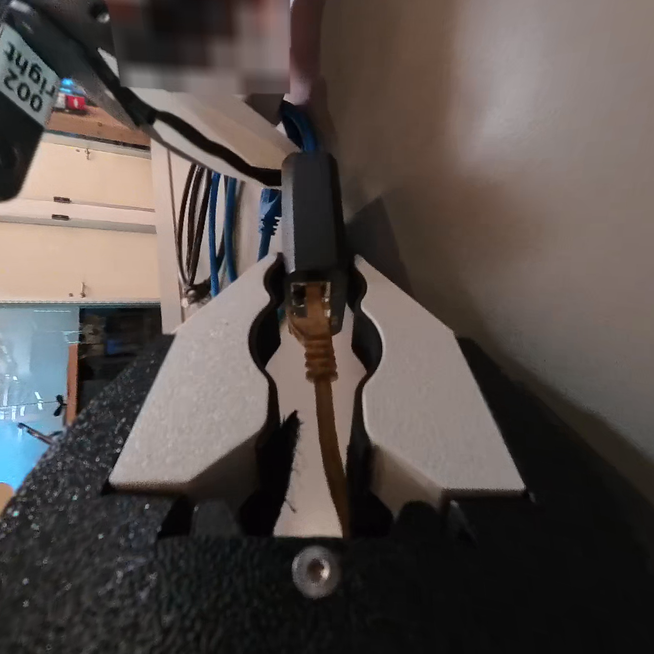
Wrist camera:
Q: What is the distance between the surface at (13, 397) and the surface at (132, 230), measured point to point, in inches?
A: Roughly 80.8 in.
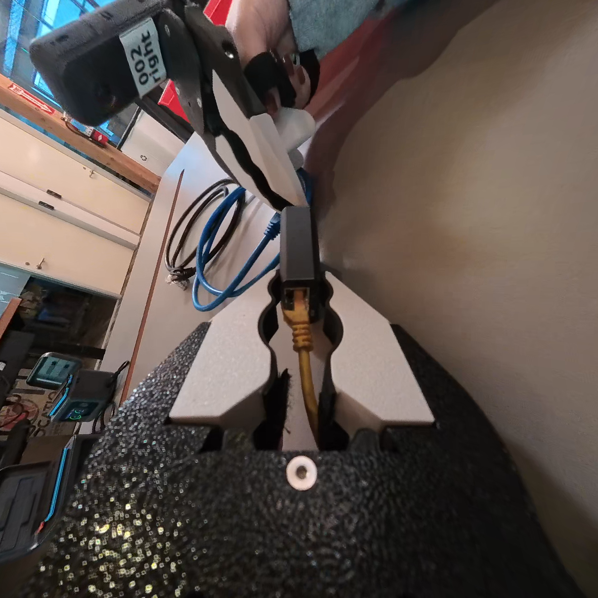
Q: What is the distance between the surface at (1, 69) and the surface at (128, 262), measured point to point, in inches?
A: Roughly 124.3 in.
